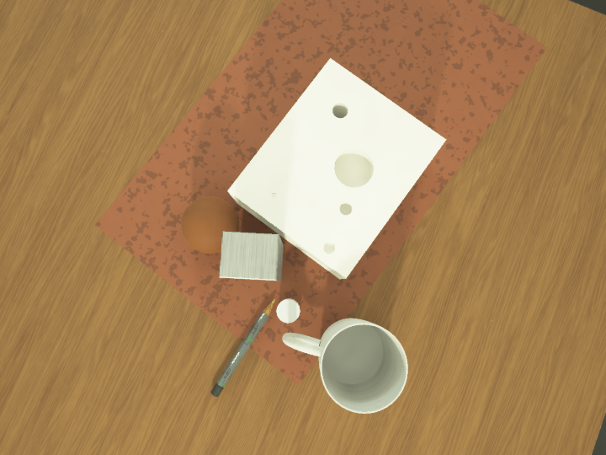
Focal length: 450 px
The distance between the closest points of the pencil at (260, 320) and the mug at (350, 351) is 4.1 cm.
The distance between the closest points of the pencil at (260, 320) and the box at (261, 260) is 2.2 cm.
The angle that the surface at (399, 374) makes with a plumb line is 1°.
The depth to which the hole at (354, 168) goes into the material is 1.8 cm.
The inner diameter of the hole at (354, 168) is 4.3 cm.
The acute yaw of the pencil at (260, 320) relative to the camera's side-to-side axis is 57°.
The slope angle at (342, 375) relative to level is 0°.
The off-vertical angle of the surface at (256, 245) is 90°.
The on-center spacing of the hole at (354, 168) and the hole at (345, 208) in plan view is 4.6 cm.
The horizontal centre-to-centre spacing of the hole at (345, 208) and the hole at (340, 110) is 11.0 cm.
